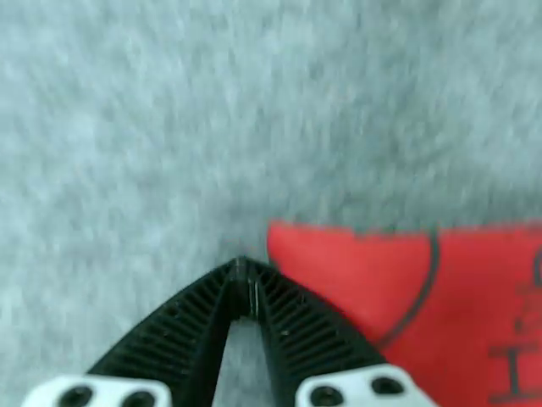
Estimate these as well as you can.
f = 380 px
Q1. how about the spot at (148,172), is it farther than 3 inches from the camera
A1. Yes

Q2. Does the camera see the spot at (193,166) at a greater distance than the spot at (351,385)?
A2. Yes

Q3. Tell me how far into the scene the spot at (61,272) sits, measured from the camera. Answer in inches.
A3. Around 4.5 inches.

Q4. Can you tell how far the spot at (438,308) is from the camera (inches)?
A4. Around 4.2 inches.

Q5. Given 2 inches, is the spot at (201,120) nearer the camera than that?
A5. No

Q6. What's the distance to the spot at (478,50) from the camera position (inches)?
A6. It's 4.9 inches away.

